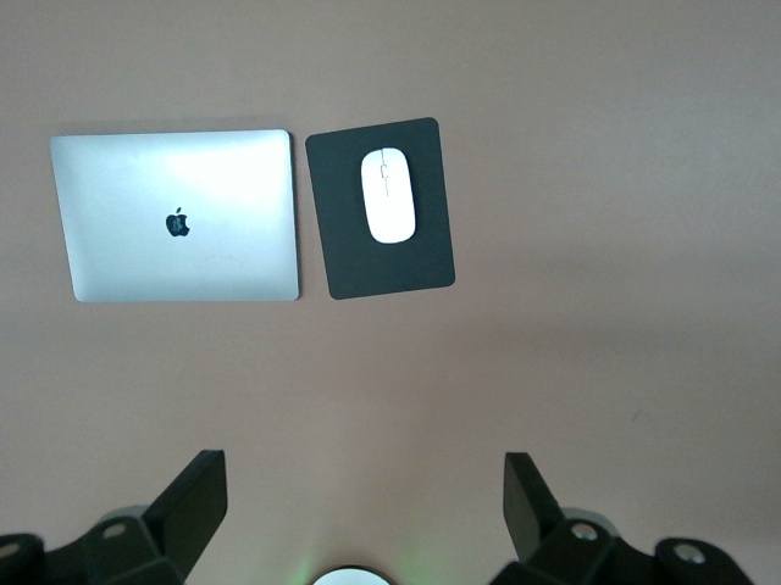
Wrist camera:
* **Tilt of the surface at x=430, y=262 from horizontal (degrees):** 0
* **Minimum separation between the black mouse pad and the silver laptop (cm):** 1.8
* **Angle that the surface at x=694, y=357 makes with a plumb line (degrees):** 90
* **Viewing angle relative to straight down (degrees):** 11
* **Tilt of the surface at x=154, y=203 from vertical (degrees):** 89
